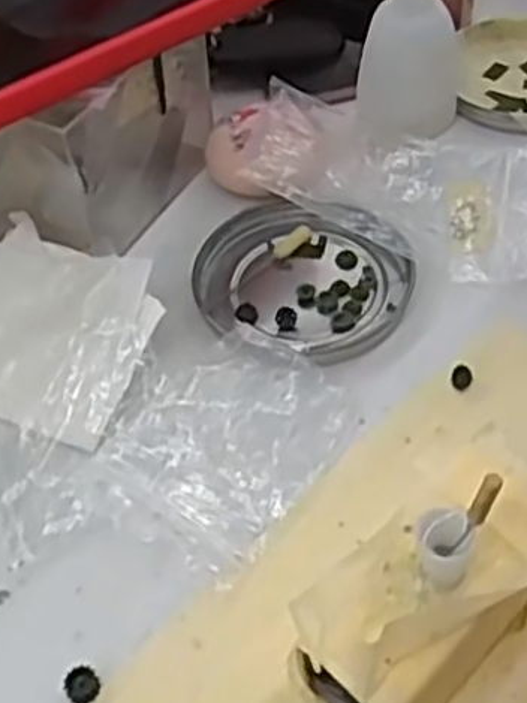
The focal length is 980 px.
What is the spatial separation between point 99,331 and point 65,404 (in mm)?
27

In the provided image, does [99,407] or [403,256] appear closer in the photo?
[99,407]

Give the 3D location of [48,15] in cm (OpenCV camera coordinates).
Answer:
(-13.2, -20.7, 59.6)

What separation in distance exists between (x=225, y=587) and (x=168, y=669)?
26mm

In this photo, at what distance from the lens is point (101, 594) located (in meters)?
0.294

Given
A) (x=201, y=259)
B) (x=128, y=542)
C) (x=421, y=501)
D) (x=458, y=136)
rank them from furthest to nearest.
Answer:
(x=458, y=136), (x=201, y=259), (x=128, y=542), (x=421, y=501)

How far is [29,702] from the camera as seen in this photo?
27.8 cm

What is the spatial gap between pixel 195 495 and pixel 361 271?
0.111 meters

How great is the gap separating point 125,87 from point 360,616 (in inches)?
7.82

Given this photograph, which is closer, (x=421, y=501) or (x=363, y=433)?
(x=421, y=501)

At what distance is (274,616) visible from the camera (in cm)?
28.2

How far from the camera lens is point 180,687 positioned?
0.905ft

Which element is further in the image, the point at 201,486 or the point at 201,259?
the point at 201,259

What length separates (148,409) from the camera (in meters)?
0.318

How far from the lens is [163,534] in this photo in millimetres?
298

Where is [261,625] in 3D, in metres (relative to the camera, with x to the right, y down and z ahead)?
(0.000, 0.075, 0.282)

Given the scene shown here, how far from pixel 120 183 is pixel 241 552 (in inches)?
5.95

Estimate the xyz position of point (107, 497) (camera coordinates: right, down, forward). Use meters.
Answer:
(-0.046, 0.043, 0.304)

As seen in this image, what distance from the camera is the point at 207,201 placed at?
1.291 feet

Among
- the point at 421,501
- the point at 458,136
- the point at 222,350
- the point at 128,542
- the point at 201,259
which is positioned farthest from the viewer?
the point at 458,136

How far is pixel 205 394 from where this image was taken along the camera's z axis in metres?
0.319

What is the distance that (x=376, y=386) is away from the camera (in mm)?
330

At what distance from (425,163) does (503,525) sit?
7.27 inches
